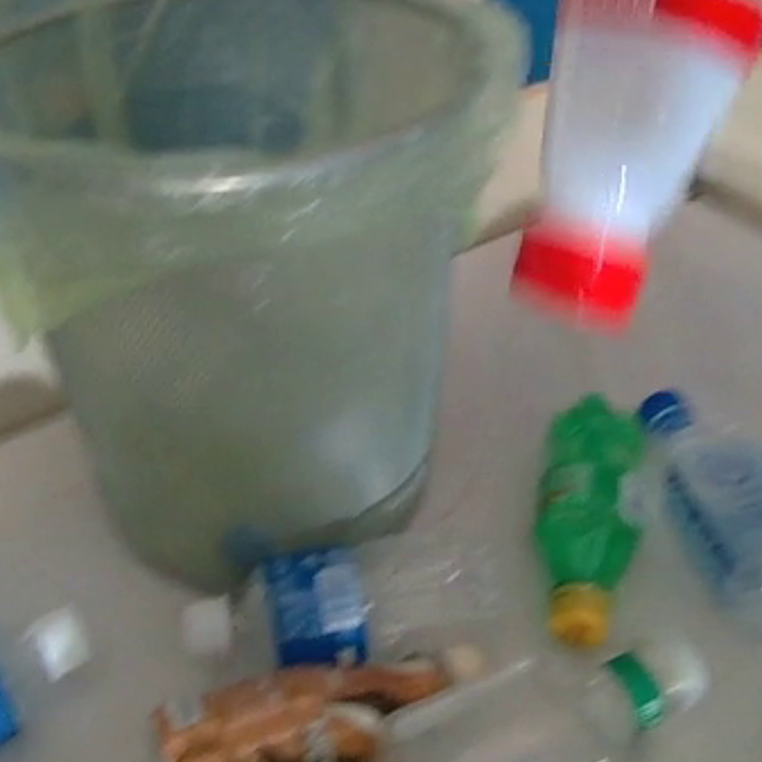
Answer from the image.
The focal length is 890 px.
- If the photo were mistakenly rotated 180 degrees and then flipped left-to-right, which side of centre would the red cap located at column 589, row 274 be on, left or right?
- right
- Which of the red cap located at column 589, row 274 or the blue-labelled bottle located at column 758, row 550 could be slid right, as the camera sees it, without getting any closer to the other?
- the blue-labelled bottle
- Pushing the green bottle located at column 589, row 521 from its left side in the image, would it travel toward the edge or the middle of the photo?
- the edge
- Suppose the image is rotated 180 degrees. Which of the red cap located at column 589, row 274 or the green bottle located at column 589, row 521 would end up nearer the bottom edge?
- the red cap
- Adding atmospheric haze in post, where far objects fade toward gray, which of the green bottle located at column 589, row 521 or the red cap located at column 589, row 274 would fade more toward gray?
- the green bottle
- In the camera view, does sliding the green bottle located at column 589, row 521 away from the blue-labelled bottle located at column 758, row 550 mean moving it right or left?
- left
